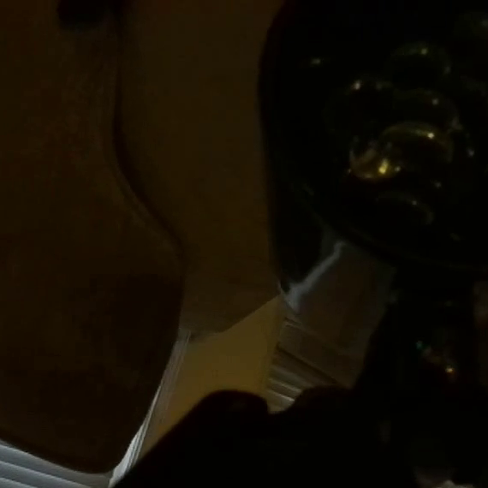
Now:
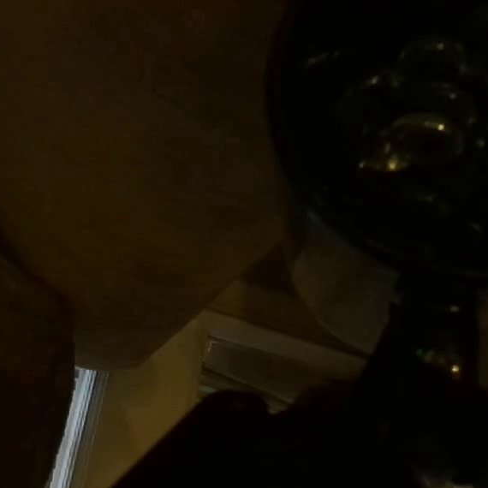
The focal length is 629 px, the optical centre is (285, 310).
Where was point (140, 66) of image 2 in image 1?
out of view
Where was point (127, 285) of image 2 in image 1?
[249, 234]
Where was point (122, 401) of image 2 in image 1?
[198, 368]
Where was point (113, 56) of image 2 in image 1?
out of view
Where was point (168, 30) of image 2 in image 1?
out of view
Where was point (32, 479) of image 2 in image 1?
[132, 416]
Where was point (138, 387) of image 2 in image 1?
[214, 357]
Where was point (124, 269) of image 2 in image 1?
[252, 215]
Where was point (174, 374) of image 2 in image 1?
[249, 349]
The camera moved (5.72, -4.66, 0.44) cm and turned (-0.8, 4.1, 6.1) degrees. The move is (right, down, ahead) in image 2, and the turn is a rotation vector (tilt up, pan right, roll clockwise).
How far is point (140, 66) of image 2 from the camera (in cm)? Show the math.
Match in image 1: out of view, so can't triangulate
Estimated depth: about 30.6 cm
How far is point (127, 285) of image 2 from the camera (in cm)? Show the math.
Match in image 1: (249, 234)
Lens distortion: small
With the camera's turn undone = (249, 234) rotated by (0.8, -4.1, -6.1) degrees = (195, 231)
Shift in x = 195 - 127 = 68 px
Pixels from centre = 195 - 285 = -90 px
Depth = (focal length * move right - pixels from centre * move ahead) / shift = (629 * 5.72 - (-90) * 0.44) / 68 = (3597.88 - (-39.6)) / 68 = 3637.48 / 68 = 53.5 cm
